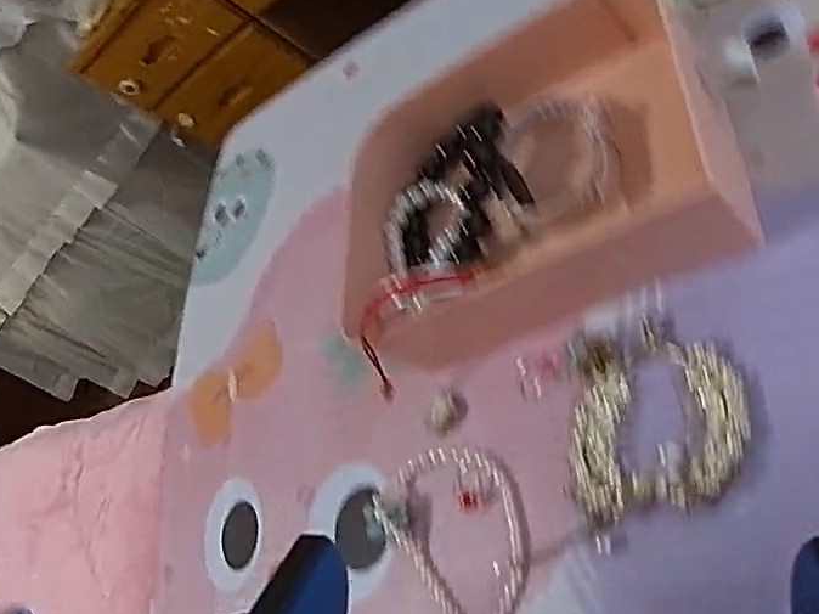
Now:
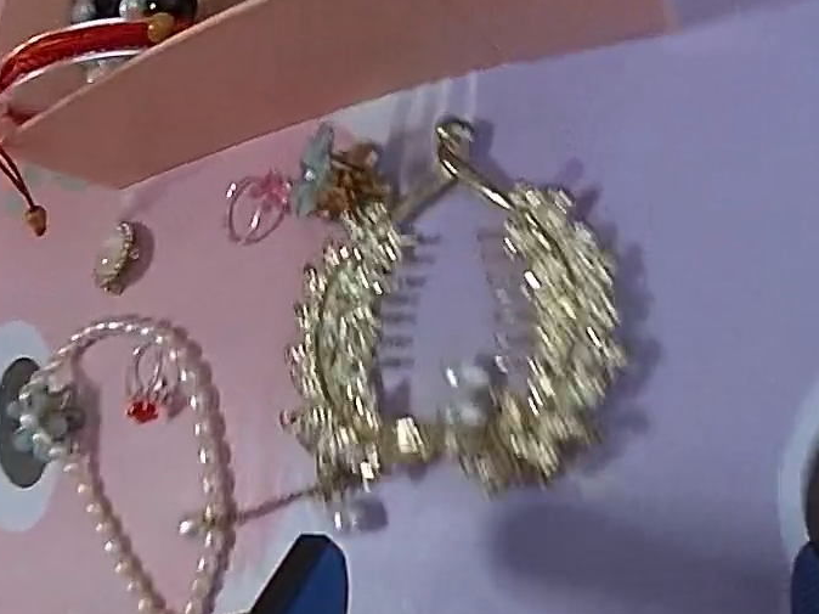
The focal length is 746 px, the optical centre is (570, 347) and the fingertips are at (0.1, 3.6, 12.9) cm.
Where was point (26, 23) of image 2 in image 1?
[366, 267]
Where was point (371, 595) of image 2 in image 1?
[616, 591]
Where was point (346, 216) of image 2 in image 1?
[596, 377]
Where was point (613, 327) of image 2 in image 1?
[745, 417]
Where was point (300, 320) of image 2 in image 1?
[573, 437]
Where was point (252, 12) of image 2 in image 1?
[540, 268]
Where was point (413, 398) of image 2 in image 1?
[639, 472]
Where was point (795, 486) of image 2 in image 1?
out of view
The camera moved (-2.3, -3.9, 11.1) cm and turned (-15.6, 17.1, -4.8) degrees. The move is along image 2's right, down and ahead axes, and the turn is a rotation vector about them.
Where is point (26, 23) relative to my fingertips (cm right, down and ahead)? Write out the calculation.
Match in image 1: (366, 267)
Lens distortion: too large to triangulate
Depth ≈ 15.9 cm
Right of the camera ≈ -15.9 cm
Down from the camera ≈ -9.5 cm
From the fingertips = (right, down, depth) - fingertips = (-15.9, -9.5, 15.9) - (0.1, 3.6, 12.9) = (-16.0, -13.1, 3.0) cm
Between the fingers? no
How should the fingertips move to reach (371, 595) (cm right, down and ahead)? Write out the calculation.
Match in image 1: (616, 591)
Lens distortion: large, but it has little effect on this depth
Corrected for the turn = (616, 591) rotated by (15.6, -17.1, 4.8) degrees = (380, 376)
Parallax in y = 376 - 595 = -219 px
Pixels from centre = 376 - 347 = 29 px
Depth = (focal length · move down - pixels from centre · move ahead) / parallax = (746 · (-3.9) - 29 · 11.1) / (-219) = (-2909.4 - 321.9) / (-219) = -3231.3 / (-219) = 14.8 cm
Right of the camera ≈ -4.2 cm
Down from the camera ≈ 5.2 cm
From the fingertips = (right, down, depth) - fingertips = (-4.2, 5.2, 14.8) - (0.1, 3.6, 12.9) = (-4.3, 1.6, 1.9) cm
Between the fingers? no
